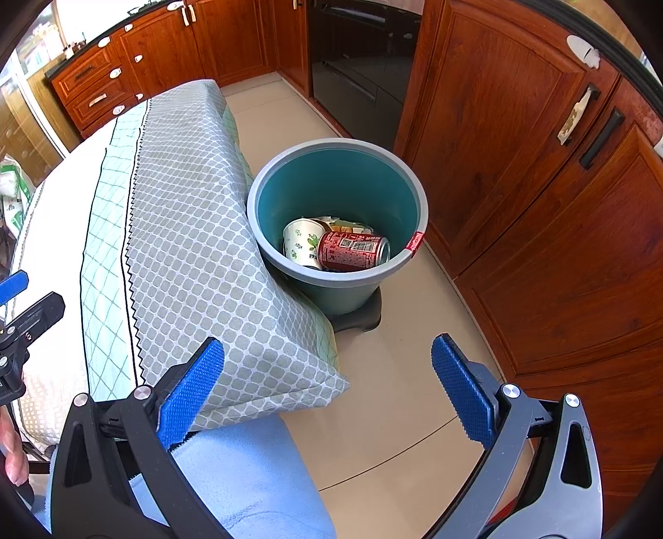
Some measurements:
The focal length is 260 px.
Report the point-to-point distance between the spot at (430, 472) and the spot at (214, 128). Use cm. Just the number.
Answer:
92.1
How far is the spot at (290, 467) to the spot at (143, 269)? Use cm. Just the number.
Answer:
34.6
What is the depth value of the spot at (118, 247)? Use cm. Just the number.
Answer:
21.7
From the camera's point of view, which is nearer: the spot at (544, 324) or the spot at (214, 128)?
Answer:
spot at (214, 128)
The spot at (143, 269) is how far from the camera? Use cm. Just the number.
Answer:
20.8
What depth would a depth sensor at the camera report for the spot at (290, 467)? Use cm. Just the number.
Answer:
30.2
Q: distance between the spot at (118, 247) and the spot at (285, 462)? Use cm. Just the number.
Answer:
37.2
